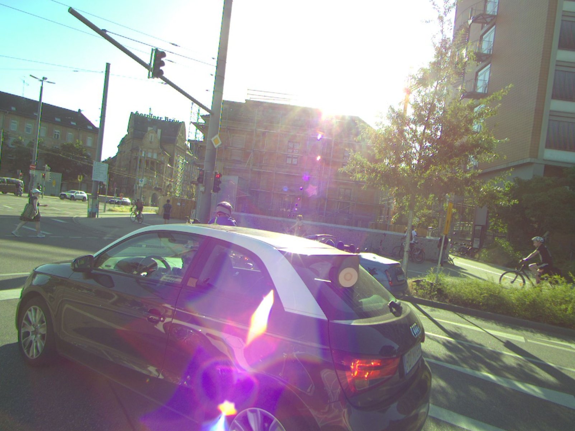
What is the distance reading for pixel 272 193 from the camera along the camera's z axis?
3714 centimetres

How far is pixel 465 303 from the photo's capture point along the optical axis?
29.7ft

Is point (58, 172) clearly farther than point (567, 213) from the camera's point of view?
Yes

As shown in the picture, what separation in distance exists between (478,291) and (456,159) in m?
3.53

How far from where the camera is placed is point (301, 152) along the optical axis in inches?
1502

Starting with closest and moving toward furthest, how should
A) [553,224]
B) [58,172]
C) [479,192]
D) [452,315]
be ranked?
[452,315], [479,192], [553,224], [58,172]

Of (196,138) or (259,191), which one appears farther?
(196,138)

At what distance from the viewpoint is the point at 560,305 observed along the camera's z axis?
322 inches

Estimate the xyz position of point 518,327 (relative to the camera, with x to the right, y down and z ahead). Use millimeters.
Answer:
(5085, 2361, 7725)

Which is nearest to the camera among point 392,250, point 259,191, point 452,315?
point 452,315

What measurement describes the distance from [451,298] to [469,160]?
3.57m

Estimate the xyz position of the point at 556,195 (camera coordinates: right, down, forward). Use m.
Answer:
(17.55, -1.28, 23.06)

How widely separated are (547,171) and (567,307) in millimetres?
24790

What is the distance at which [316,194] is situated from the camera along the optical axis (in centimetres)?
3838

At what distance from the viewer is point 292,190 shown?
38315 millimetres

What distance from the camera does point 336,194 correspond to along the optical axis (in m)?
38.4

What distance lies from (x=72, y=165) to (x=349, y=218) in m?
63.6

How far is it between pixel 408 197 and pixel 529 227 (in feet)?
62.5

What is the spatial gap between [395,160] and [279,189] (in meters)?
28.5

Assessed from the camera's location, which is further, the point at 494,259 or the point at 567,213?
the point at 494,259

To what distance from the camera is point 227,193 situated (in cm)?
2992

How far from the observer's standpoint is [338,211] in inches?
1532

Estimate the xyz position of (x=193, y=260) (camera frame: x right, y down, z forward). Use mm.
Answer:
(-1073, 503, 4061)
